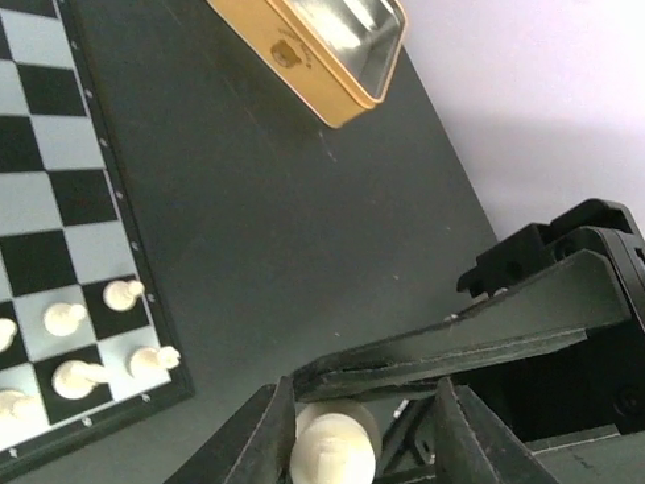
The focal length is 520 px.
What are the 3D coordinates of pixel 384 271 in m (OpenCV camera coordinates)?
(0.060, 0.028, 0.499)

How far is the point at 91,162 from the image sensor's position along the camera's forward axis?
1.001 ft

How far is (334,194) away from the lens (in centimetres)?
47.9

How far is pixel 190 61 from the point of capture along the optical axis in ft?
1.320

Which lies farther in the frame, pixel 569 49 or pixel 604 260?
pixel 569 49

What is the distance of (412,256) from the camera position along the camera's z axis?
21.26 inches

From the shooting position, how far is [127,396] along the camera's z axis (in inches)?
11.02

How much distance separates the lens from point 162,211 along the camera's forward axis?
34.6 cm

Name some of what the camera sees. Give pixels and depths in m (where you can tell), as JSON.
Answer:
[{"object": "board", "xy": [19, 111], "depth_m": 0.284}, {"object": "gold tin", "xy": [309, 19]}]

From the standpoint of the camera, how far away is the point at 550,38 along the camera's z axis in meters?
0.621

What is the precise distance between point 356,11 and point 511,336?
55.2 cm

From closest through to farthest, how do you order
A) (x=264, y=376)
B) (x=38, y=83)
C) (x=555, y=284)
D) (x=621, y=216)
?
(x=555, y=284) < (x=621, y=216) < (x=38, y=83) < (x=264, y=376)

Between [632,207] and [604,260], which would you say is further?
[632,207]

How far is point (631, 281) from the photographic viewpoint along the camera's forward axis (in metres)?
0.124

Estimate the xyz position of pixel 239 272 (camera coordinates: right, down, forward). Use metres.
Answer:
(-0.059, 0.021, 0.375)

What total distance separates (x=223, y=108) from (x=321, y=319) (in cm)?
18.4

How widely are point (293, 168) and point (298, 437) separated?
0.374m

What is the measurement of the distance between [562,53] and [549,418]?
0.604m
